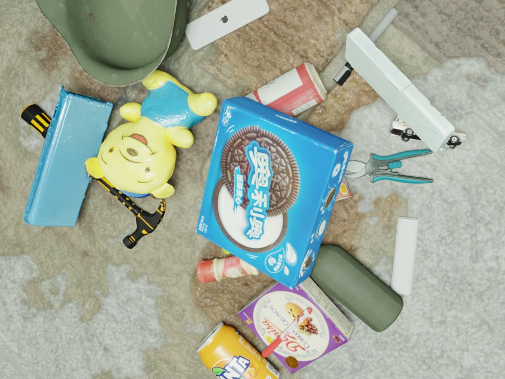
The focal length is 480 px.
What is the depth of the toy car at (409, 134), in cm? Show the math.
Edge pixels: (391, 125), (461, 144)
Actual size parallel to the image plane: about 11.4 cm
Apparent size = sqrt((461 - 391)^2 + (144 - 125)^2) = 73 px
Depth = focal length * actual size / apparent size = 480 * 11.4 / 73 = 75.0 cm
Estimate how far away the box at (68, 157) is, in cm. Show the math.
Edge pixels: (86, 96), (47, 226)
Actual size parallel to the image plane: about 23.4 cm
Apparent size = sqrt((86 - 47)^2 + (226 - 96)^2) = 136 px
Depth = focal length * actual size / apparent size = 480 * 23.4 / 136 = 82.6 cm
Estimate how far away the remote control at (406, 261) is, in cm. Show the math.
Edge pixels: (408, 217), (401, 295)
Actual size parallel to the image plane: about 12.9 cm
Apparent size = sqrt((408 - 401)^2 + (295 - 217)^2) = 78 px
Depth = focal length * actual size / apparent size = 480 * 12.9 / 78 = 79.4 cm
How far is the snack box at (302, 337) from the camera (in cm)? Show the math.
Edge pixels: (267, 287), (326, 353)
Actual size parallel to the image plane: about 15.0 cm
Apparent size = sqrt((326 - 267)^2 + (353 - 287)^2) = 89 px
Depth = focal length * actual size / apparent size = 480 * 15.0 / 89 = 80.9 cm
